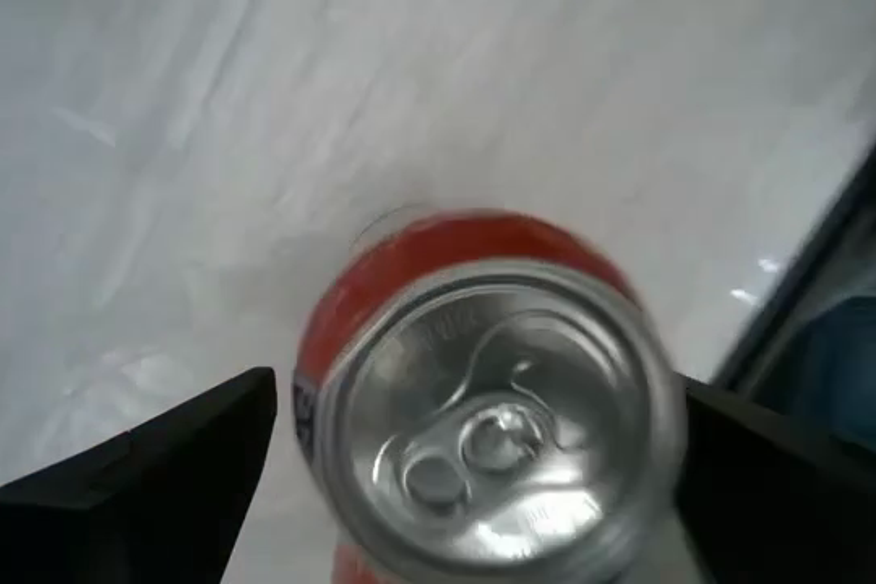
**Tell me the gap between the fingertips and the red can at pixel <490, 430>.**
43mm

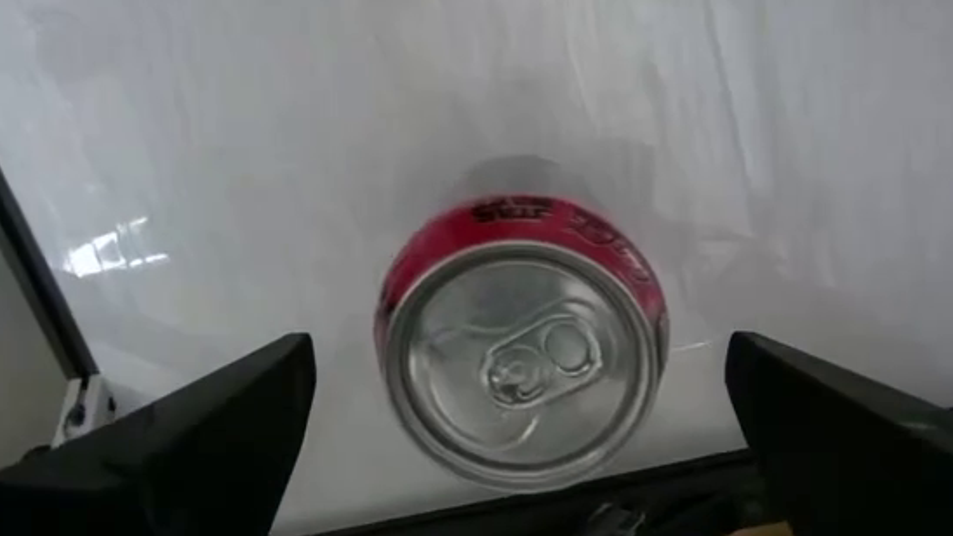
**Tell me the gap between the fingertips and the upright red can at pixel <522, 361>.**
11mm

